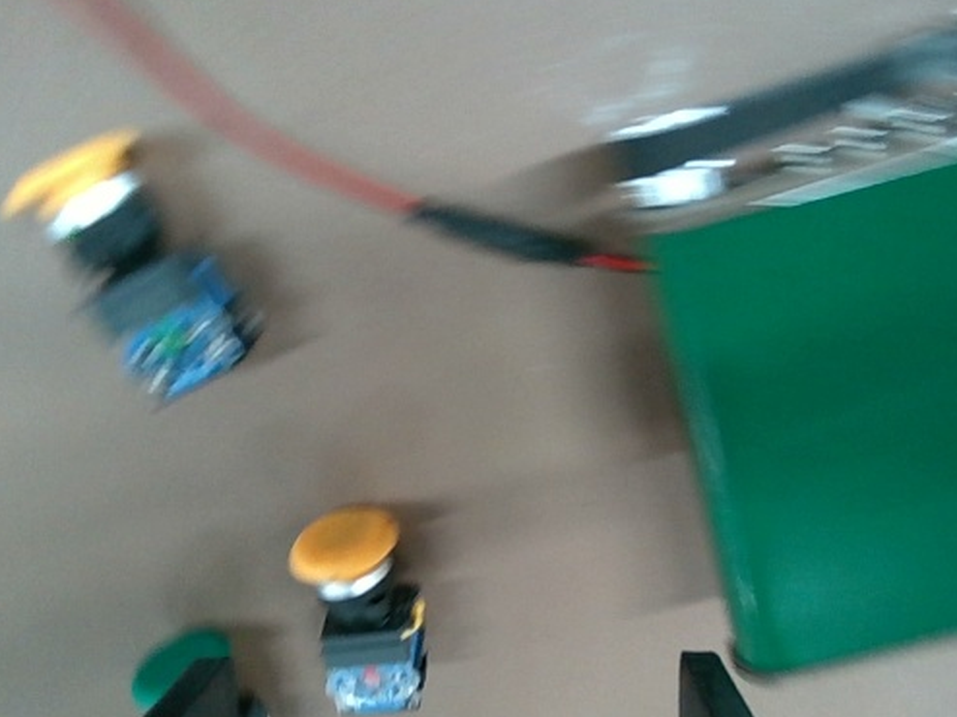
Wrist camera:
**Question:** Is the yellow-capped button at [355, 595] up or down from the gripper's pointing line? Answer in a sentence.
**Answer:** In the tool frame, the vertical direction toward the yellow-capped button at [355, 595] is down.

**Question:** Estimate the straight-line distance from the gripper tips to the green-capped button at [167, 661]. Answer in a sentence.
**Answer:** The green-capped button at [167, 661] lies roughly 18.9 centimetres from the fingertips.

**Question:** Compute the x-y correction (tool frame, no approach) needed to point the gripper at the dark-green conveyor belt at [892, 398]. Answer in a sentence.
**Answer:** Relative to where the gripper currently aims, the dark-green conveyor belt at [892, 398] lies 11.6 centimetres right and 5.5 centimetres up.

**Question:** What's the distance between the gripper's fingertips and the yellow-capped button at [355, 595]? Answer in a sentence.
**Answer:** The gap from the gripper tips to the yellow-capped button at [355, 595] is around 12.2 centimetres.

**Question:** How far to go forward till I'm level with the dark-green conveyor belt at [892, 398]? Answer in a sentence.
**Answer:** The forward distance from the fingertips along the gripper's pointing direction to the dark-green conveyor belt at [892, 398] is 4.7 centimetres.

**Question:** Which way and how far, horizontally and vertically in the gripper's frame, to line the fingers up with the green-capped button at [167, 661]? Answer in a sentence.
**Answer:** The sideways and vertical offset from the gripper's axis to the green-capped button at [167, 661] is 12.6 centimetres left and 5.9 centimetres down.

